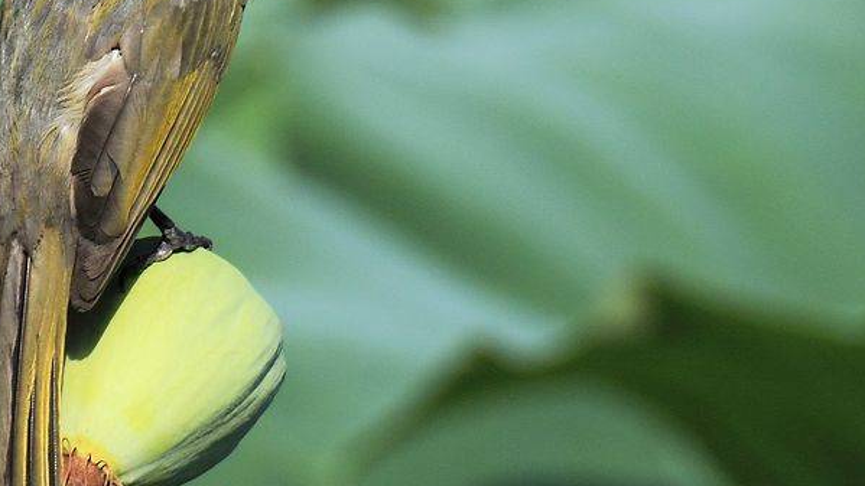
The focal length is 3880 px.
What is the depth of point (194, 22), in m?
0.846
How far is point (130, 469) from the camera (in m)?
0.811
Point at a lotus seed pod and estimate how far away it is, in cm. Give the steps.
Position in the image: (169, 372)
Edge pixels: (96, 460), (246, 281)
Span in pixels = √((246 - 96)² + (460 - 281)²) = 234 px
Actual span ≈ 4.9 cm
Depth = focal length · actual span / span in pixels = 3880 · 4.9 / 234 = 81.2 cm
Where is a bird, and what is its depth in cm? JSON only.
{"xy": [96, 118], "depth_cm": 82.4}
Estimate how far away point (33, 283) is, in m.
0.799
